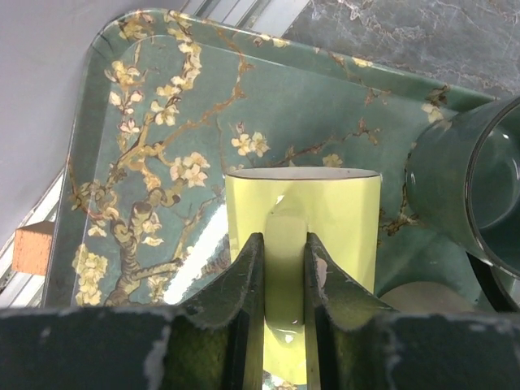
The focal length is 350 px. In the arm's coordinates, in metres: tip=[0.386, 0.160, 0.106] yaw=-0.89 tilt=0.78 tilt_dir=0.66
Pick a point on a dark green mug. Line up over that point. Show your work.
Dark green mug: at (517, 166)
Going straight down, the gripper lands at: (285, 239)
Offset right in the image ≈ 0.156 m
Offset up in the image ≈ 0.029 m
Image right, in the arm's axes = (cos(yaw), sin(yaw)) = (cos(-0.89), sin(-0.89)) = (0.629, -0.777)
Image up, in the arm's axes = (-sin(yaw), cos(yaw)) = (0.777, 0.629)
Move = offset right × image right + offset up × image up = 0.156 × (0.629, -0.777) + 0.029 × (0.777, 0.629) = (0.121, -0.103) m
New position = tip + move = (0.386, 0.160) + (0.121, -0.103) = (0.507, 0.057) m
Distance to move = √(0.121² + (-0.103)²) = 0.159 m
Lined up to begin with (within 0.02 m)? 0.159 ≥ 0.02, so no
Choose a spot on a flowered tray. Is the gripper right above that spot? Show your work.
Flowered tray: at (211, 99)
Going straight down, the gripper lands at: (285, 239)
Offset right in the image ≈ -0.046 m
Offset up in the image ≈ 0.073 m
Image right, in the arm's axes = (cos(yaw), sin(yaw)) = (cos(-0.89), sin(-0.89)) = (0.629, -0.777)
Image up, in the arm's axes = (-sin(yaw), cos(yaw)) = (0.777, 0.629)
Move = offset right × image right + offset up × image up = -0.046 × (0.629, -0.777) + 0.073 × (0.777, 0.629) = (0.028, 0.082) m
New position = tip + move = (0.386, 0.160) + (0.028, 0.082) = (0.414, 0.242) m
Distance to move = √(0.028² + 0.082²) = 0.087 m
Lined up (within 0.02 m)? 0.087 ≥ 0.02, so no
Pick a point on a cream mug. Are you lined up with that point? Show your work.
Cream mug: at (292, 201)
Going straight down, the gripper lands at: (285, 239)
Offset right in the image ≈ 0.004 m
Offset up in the image ≈ 0.016 m
Image right, in the arm's axes = (cos(yaw), sin(yaw)) = (cos(-0.89), sin(-0.89)) = (0.629, -0.777)
Image up, in the arm's axes = (-sin(yaw), cos(yaw)) = (0.777, 0.629)
Move = offset right × image right + offset up × image up = 0.004 × (0.629, -0.777) + 0.016 × (0.777, 0.629) = (0.015, 0.007) m
New position = tip + move = (0.386, 0.160) + (0.015, 0.007) = (0.401, 0.167) m
Distance to move = √(0.015² + 0.007²) = 0.017 m
Lined up (within 0.02 m)? 0.017 < 0.02, so yes
